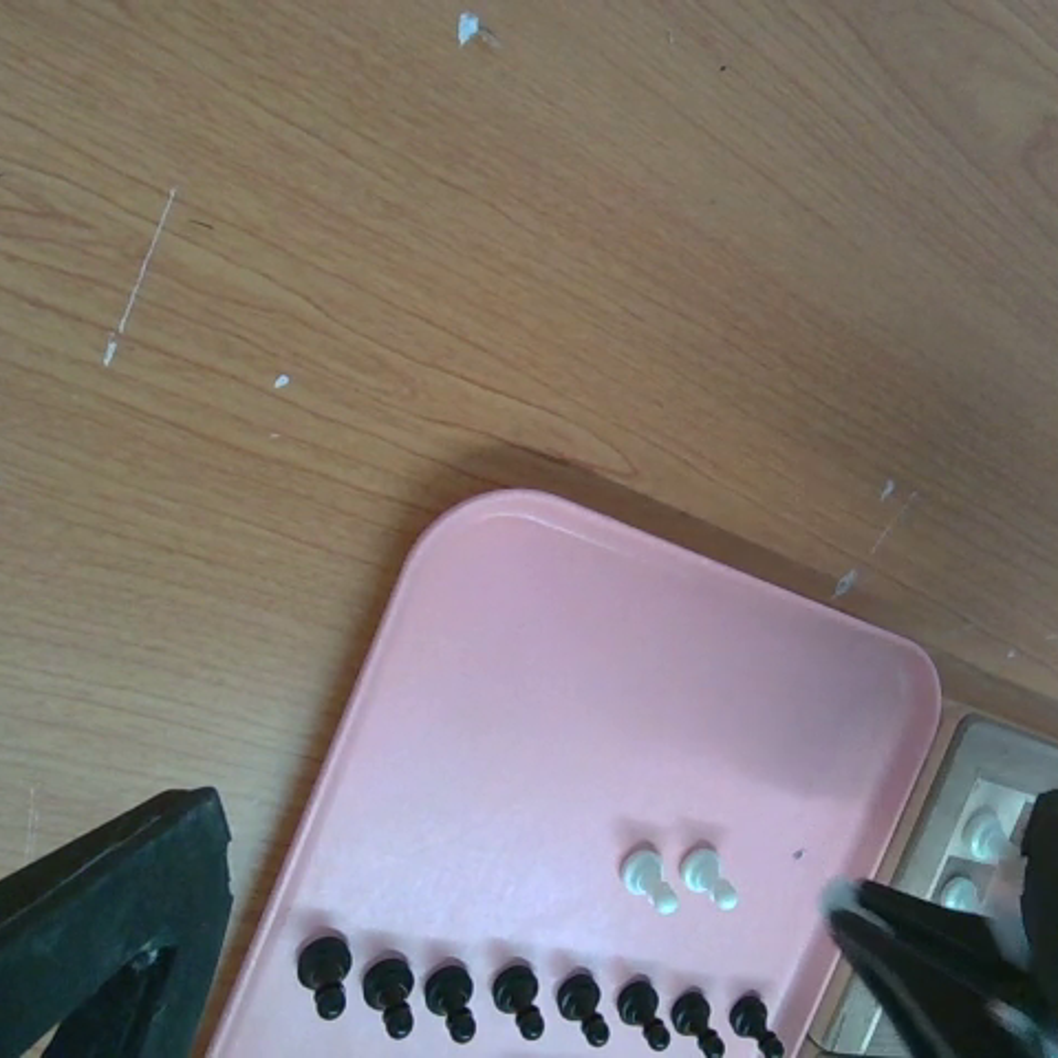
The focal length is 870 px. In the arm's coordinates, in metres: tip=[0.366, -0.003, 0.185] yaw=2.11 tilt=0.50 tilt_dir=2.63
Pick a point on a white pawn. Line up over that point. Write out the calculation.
White pawn: at (704, 865)
Going straight down, the gripper lands at: (370, 549)
Error right in the image ≈ 0.110 m
Error up in the image ≈ -0.125 m
Image right, in the arm's axes = (cos(yaw), sin(yaw)) = (cos(2.11), sin(2.11)) = (-0.513, 0.858)
Image up, in the arm's axes = (-sin(yaw), cos(yaw)) = (-0.858, -0.513)
Move = error right * image right + error up * image up = 0.110 * (-0.513, 0.858) + (-0.125) * (-0.858, -0.513) = (0.051, 0.159) m
Goal = tip + move = (0.366, -0.003) + (0.051, 0.159) = (0.417, 0.156) m
Distance to move = sqrt(0.051^2 + 0.159^2) = 0.167 m
Already lined up (within 0.02 m)? 0.167 >= 0.02, so no
